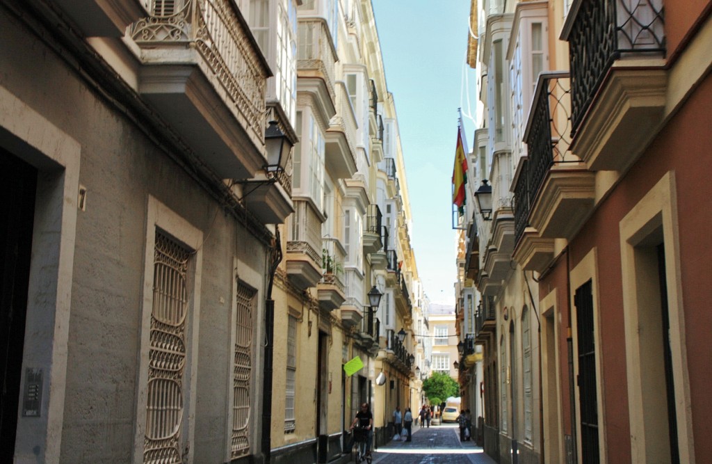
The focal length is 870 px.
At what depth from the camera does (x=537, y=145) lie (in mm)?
9922

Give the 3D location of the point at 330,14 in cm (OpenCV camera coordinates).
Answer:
(-50, -426, 1697)

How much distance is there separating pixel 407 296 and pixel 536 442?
116 feet

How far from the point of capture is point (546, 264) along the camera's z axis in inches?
476

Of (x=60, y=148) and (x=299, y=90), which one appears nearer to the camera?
(x=60, y=148)

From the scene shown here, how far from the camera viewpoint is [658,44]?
590 cm

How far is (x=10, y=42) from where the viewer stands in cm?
514

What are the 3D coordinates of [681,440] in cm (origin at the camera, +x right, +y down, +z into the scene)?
(213, 136, 567)

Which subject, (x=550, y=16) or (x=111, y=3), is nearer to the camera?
(x=111, y=3)

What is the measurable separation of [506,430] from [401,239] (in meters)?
30.1

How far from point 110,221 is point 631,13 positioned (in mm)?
4191

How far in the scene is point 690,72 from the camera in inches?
209

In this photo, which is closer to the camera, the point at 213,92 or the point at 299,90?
the point at 213,92

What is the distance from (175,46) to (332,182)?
12.9 meters

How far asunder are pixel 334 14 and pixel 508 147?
493cm

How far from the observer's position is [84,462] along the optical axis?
6.35 m

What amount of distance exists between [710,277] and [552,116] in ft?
14.9

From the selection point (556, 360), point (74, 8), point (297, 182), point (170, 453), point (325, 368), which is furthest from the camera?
point (325, 368)

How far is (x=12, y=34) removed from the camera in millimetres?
5168

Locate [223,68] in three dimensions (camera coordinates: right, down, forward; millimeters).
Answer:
(-1251, -1544, 8195)

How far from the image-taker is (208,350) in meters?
9.81

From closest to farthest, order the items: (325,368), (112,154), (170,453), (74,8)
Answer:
(74,8) → (112,154) → (170,453) → (325,368)

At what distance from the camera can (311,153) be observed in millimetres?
15570
